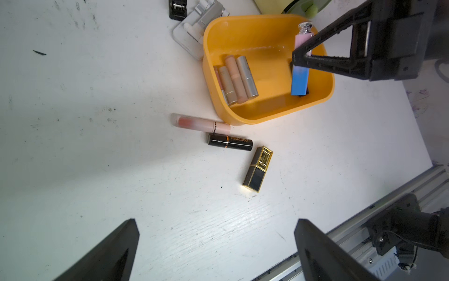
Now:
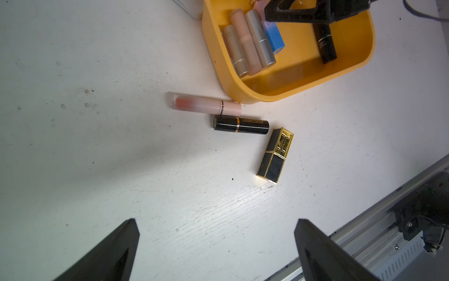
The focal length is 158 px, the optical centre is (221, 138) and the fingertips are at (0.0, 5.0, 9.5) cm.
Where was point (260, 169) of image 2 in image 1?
[245, 180]
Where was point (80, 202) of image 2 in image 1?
[94, 197]
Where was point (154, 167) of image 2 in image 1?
[157, 172]
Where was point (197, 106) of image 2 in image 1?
[195, 125]
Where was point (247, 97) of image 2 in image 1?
[234, 120]
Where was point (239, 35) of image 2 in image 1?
[230, 73]
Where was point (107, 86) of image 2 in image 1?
[126, 106]
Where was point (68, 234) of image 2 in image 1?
[81, 224]
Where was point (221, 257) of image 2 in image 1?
[209, 256]
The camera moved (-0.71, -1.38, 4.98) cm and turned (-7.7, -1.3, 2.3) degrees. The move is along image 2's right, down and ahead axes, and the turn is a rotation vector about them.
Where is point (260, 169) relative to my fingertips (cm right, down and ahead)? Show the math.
In image 1: (245, 180)
Lens distortion: small, but non-square pixels can throw off triangulation
Depth ≈ 23.2 cm
Right of the camera ≈ 5.7 cm
Down from the camera ≈ 4.3 cm
From the fingertips = (right, down, depth) − fingertips = (5.7, 4.3, 23.2) − (0.0, 5.0, 9.5) = (5.7, -0.7, 13.7) cm
Between the fingers? no
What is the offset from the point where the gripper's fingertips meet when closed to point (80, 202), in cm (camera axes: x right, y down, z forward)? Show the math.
In image 1: (94, 197)
Lens distortion: small
Corrected for the turn = (94, 197) rotated by (7.7, 1.3, -2.3) degrees = (107, 178)
Parallax in x = 107 − 80 = 27 px
Pixels from centre = 107 − 221 = -114 px
Depth = (focal length × move right − pixels from centre × move ahead) / parallax = (158 × (-0.71) − (-114) × 4.98) / 27 = (-112.18 − (-567.72)) / 27 = 455.54 / 27 = 16.9 cm
Right of the camera ≈ -15.2 cm
Down from the camera ≈ 6.4 cm
From the fingertips = (right, down, depth) − fingertips = (-15.2, 6.4, 16.9) − (0.0, 5.0, 9.5) = (-15.2, 1.4, 7.4) cm
Between the fingers? no
